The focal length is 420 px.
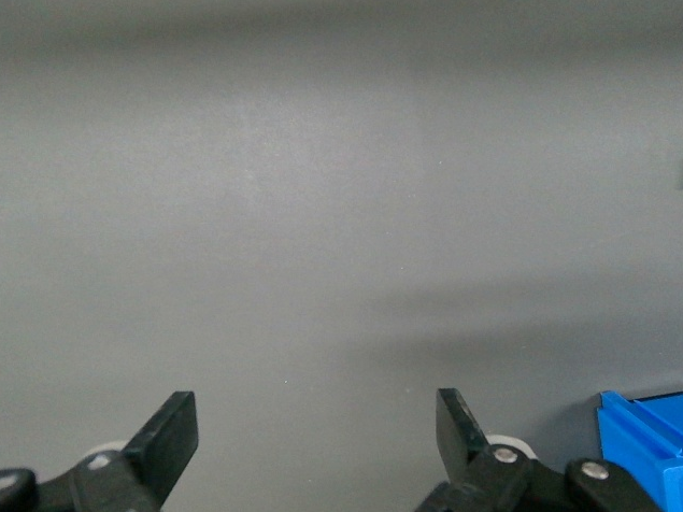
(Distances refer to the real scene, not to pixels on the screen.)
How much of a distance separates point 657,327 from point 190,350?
59.8cm

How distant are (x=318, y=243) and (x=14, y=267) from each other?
39.7cm

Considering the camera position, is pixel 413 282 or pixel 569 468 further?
pixel 413 282

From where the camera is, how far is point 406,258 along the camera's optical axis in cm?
52.0

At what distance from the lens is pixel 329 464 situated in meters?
0.554

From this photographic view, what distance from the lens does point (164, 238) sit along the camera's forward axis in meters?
0.527

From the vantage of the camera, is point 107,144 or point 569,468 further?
point 107,144

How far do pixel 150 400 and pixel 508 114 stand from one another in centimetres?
58.4

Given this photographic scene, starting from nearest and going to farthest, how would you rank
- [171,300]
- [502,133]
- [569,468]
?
[569,468] → [502,133] → [171,300]

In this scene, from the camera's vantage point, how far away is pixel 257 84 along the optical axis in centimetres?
50.2

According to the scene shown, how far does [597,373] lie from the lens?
1.733 ft

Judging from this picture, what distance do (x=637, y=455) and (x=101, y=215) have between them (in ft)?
2.259

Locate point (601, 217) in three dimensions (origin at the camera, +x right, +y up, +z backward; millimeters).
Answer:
(319, 47, -506)

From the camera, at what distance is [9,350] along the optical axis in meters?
0.550

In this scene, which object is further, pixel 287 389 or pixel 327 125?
pixel 287 389

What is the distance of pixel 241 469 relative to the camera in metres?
0.559

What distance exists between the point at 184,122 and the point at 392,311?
1.138 ft

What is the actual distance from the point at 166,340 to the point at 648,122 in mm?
655

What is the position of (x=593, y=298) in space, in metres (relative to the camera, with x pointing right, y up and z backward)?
(0.316, -0.053, -0.518)

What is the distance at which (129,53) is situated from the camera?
50.2cm

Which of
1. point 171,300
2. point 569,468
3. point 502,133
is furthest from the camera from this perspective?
point 171,300

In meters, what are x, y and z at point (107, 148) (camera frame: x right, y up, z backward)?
(-0.291, 0.133, -0.516)

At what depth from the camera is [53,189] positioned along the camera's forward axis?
1.719ft
